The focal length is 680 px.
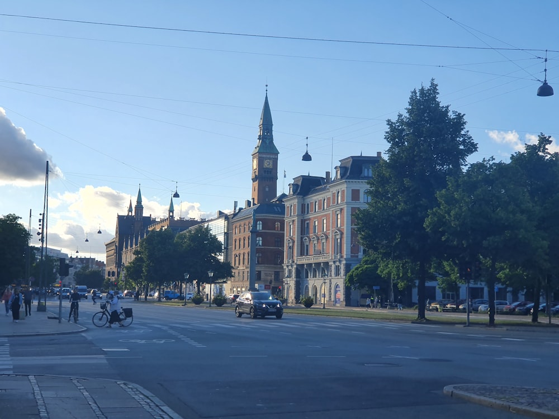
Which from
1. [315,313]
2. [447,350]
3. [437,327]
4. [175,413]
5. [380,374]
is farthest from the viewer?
[315,313]

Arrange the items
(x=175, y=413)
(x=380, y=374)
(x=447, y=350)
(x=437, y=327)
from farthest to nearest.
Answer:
1. (x=437, y=327)
2. (x=447, y=350)
3. (x=380, y=374)
4. (x=175, y=413)

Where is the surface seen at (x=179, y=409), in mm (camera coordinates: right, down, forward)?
(-1442, 2872, 9820)

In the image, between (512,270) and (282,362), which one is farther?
(512,270)

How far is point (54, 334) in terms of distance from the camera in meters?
25.8

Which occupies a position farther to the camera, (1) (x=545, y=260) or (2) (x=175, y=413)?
(1) (x=545, y=260)

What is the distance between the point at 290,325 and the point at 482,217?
462 inches

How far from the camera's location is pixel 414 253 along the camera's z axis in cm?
4256

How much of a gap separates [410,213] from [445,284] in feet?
109

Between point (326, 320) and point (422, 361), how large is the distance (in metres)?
25.0

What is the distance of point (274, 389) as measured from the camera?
11602 mm

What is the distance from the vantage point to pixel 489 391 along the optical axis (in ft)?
35.6

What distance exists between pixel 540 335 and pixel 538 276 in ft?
31.8

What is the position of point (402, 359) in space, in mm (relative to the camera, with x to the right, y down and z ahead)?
(3005, 3675, 16734)

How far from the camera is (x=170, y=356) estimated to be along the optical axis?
17.1 metres

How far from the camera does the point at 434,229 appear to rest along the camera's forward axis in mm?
39438

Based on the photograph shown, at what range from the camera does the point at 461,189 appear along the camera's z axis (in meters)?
37.7

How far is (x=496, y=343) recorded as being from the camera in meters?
23.5

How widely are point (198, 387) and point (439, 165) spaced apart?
33575 millimetres

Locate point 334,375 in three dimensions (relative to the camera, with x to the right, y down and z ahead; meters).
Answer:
(1.08, 3.27, 13.42)

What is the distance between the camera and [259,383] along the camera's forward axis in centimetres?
1226

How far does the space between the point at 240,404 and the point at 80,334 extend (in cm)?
1788

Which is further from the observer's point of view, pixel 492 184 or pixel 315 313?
pixel 315 313
